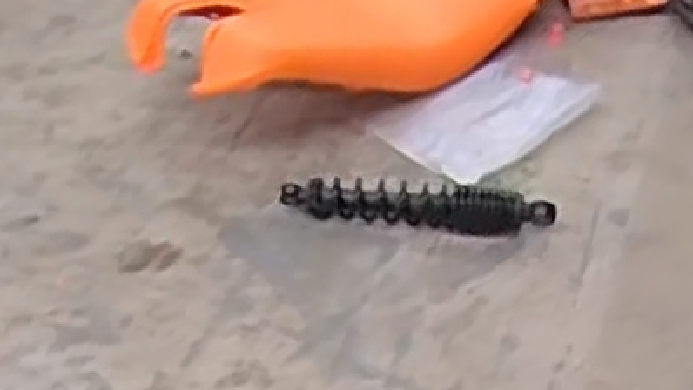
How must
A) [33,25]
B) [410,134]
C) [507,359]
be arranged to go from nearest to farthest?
[507,359] → [410,134] → [33,25]

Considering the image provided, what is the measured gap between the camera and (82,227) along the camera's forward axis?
130.1 centimetres

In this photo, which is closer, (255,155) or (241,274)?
(241,274)

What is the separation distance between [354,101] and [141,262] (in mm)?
343

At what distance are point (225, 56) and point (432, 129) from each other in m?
0.25

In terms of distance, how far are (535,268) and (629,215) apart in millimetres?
124

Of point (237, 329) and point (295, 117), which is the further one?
point (295, 117)

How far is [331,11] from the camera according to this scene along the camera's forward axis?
1.37 metres

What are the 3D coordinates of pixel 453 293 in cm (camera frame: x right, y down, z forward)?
(10.4, 9.5, 117.4)

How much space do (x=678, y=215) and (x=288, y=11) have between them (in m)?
0.46

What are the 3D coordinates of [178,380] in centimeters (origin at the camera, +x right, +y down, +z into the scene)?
(-15.4, 17.0, 112.8)

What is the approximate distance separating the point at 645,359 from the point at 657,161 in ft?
0.89

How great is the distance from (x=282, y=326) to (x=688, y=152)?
1.571 ft

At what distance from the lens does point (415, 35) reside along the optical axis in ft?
5.33

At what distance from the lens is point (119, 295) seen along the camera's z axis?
122.6 centimetres

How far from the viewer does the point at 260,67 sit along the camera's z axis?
1313 millimetres

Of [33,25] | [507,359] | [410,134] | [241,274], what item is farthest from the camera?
[33,25]

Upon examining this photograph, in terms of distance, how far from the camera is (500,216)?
123.3 centimetres

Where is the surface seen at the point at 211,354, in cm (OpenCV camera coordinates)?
(-12.6, 14.9, 114.8)

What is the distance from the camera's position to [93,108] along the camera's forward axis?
1474 millimetres

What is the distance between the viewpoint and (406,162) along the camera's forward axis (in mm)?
1337

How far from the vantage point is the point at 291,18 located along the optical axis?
1302mm

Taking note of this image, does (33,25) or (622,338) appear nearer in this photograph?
(622,338)
